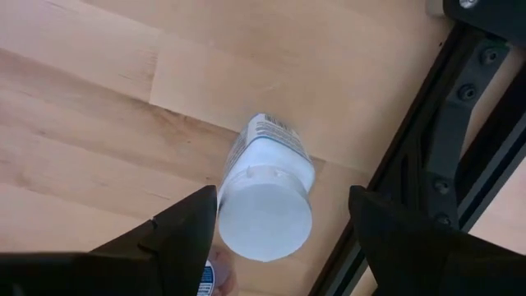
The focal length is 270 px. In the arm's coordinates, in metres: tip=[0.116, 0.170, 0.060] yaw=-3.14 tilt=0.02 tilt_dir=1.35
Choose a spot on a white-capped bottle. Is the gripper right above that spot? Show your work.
White-capped bottle: pixel (265, 197)
Where the gripper would land: (286, 196)
Offset right in the image ≈ -0.008 m
Offset up in the image ≈ 0.001 m
Image right, in the arm's axes = (cos(yaw), sin(yaw)) = (cos(-3.14), sin(-3.14)) = (-1.000, -0.002)
Image up, in the arm's axes = (-sin(yaw), cos(yaw)) = (0.002, -1.000)
Move = offset right · image right + offset up · image up = -0.008 · (-1.000, -0.002) + 0.001 · (0.002, -1.000) = (0.008, -0.001) m
New position = tip + move = (0.116, 0.170) + (0.008, -0.001) = (0.124, 0.169) m
Length of the move = √(0.008² + (-0.001)²) = 0.008 m
Lined up (within 0.02 m)? 0.008 < 0.02, so yes
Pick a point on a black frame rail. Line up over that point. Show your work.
Black frame rail: pixel (427, 172)
Where the gripper would land: (286, 196)
Offset right in the image ≈ 0.081 m
Offset up in the image ≈ -0.007 m (as if seen from straight overhead; perspective puts the point's pixel above the landing spot)
Image right, in the arm's axes = (cos(yaw), sin(yaw)) = (cos(-3.14), sin(-3.14)) = (-1.000, -0.002)
Image up, in the arm's axes = (-sin(yaw), cos(yaw)) = (0.002, -1.000)
Move = offset right · image right + offset up · image up = 0.081 · (-1.000, -0.002) + (-0.007) · (0.002, -1.000) = (-0.081, 0.007) m
New position = tip + move = (0.116, 0.170) + (-0.081, 0.007) = (0.035, 0.177) m
Length of the move = √((-0.081)² + 0.007²) = 0.081 m
Lined up already (within 0.02 m)? 0.081 ≥ 0.02, so no
